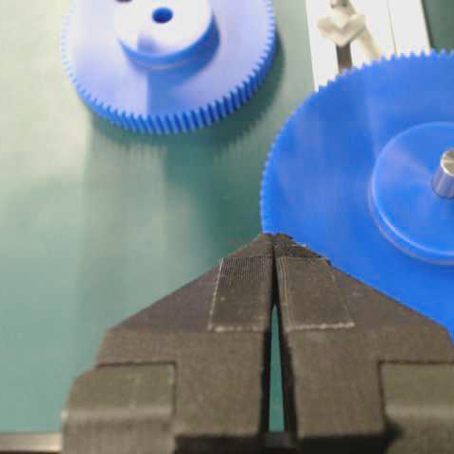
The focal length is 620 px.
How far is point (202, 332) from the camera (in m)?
0.094
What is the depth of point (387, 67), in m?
0.273
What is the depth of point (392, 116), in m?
0.263
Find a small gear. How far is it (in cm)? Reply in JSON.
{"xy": [158, 66], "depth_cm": 32.4}
